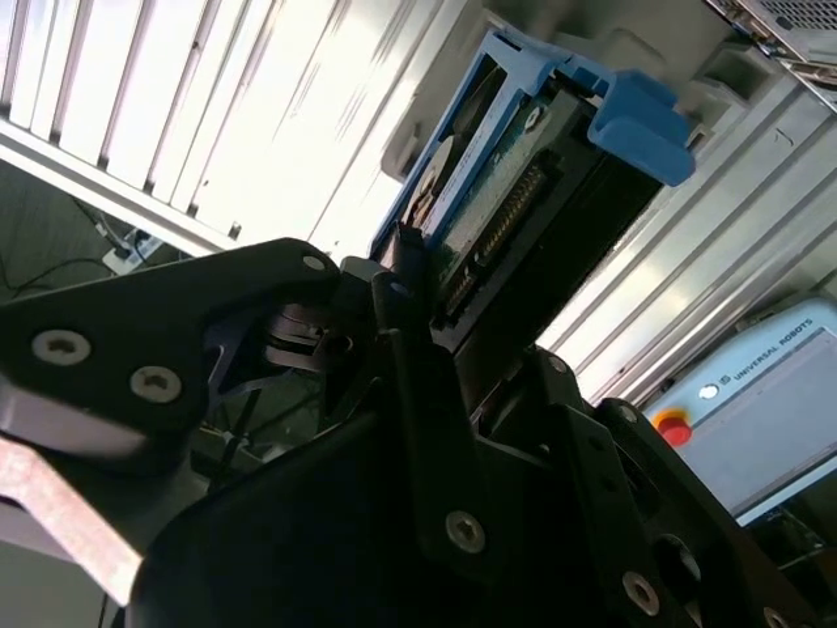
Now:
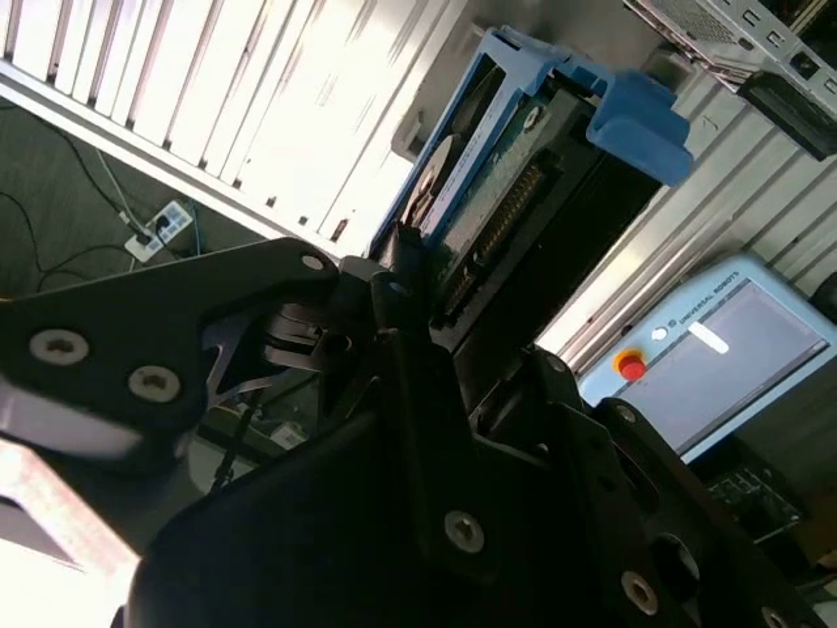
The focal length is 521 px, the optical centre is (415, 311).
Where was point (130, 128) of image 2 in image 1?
[56, 144]
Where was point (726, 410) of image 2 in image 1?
[783, 475]
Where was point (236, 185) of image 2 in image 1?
[190, 211]
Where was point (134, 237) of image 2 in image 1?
[112, 251]
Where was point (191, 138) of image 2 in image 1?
[132, 157]
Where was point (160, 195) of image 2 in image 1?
hidden
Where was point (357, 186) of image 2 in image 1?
[340, 214]
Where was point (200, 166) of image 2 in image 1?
[146, 190]
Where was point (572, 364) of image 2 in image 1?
hidden
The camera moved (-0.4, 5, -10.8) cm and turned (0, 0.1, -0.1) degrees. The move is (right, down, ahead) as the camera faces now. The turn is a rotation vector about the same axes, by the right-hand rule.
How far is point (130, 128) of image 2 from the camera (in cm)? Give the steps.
Same point in image 1: (56, 144)
Lens distortion: small
Corrected for the turn = (56, 144) rotated by (0, -0.1, 0.1) degrees = (55, 143)
Disparity in x = 55 − 130 = -75 px
Pixels from centre = 55 − 415 = -360 px
Depth = (focal length × move right − pixels from centre × move ahead) / disparity = (521 × (-0.4) − (-360) × (-10.8)) / (-75) = (-208.4 − 3888) / (-75) = -4096.4 / (-75) = 54.6 cm
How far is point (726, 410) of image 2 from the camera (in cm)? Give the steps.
Same point in image 1: (783, 475)
Lens distortion: small
Corrected for the turn = (783, 475) rotated by (0, -0.1, 0.1) degrees = (781, 475)
Disparity in y = 475 − 410 = 65 px
Pixels from centre = 475 − 311 = 164 px
Depth = (focal length × move down − pixels from centre × move ahead) / disparity = (521 × 5 − 164 × (-10.8)) / 65 = (2605 − (-1771.2)) / 65 = 4376.2 / 65 = 67.3 cm
